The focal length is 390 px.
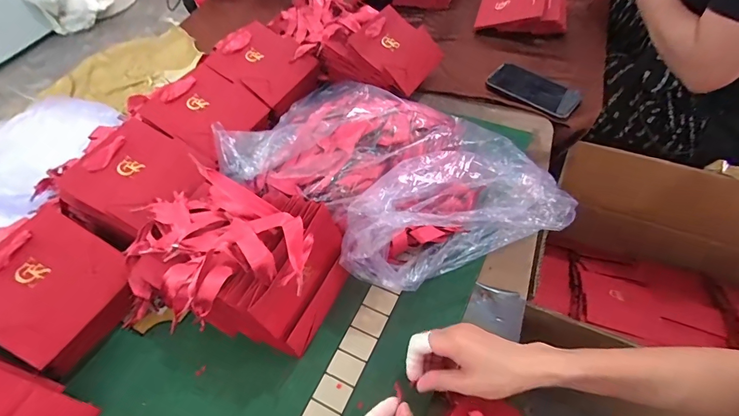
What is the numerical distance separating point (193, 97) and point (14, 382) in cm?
42.3

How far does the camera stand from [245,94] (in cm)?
64.1

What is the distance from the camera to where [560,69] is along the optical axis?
27.91 inches

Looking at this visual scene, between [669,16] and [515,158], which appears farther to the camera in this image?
[669,16]

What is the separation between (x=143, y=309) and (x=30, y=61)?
1.90m

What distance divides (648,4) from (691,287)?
0.58 meters

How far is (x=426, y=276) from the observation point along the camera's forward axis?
19.95 inches

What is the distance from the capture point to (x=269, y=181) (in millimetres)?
552

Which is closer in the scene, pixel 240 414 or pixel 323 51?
pixel 240 414

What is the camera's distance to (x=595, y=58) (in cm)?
80.6

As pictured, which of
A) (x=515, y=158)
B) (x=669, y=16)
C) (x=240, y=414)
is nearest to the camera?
(x=240, y=414)

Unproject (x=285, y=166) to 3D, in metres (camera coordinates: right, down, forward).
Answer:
(-0.120, -0.059, 0.558)

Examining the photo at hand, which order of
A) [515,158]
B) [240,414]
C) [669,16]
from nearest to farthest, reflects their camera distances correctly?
[240,414], [515,158], [669,16]

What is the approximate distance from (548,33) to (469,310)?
61.8cm

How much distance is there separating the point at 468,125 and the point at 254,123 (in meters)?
0.34

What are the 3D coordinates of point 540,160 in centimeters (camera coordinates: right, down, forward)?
(27.2, -7.6, 61.3)

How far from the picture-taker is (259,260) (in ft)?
1.25

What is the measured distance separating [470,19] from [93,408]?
3.020ft

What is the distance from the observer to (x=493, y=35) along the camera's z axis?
811 millimetres

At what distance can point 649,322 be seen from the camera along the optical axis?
2.425 feet

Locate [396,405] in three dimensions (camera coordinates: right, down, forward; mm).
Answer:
(28, 204, 398)

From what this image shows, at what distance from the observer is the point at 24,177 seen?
61.3cm
